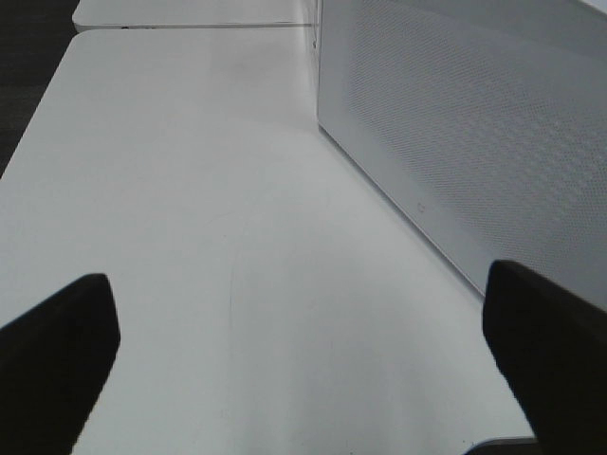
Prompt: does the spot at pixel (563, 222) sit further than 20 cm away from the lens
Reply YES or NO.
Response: YES

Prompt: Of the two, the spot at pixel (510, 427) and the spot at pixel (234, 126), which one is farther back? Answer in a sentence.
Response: My answer is the spot at pixel (234, 126).

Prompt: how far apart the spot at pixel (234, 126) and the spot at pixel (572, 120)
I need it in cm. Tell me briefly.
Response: Just about 37.7 cm.

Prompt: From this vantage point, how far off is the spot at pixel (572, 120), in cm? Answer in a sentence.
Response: I'd say 25.6 cm.

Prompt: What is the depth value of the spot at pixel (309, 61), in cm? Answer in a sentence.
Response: I'd estimate 64.3 cm.

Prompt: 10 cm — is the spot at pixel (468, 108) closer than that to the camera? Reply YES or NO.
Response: NO

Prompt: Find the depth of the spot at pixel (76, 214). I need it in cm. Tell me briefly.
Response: Approximately 46.5 cm.

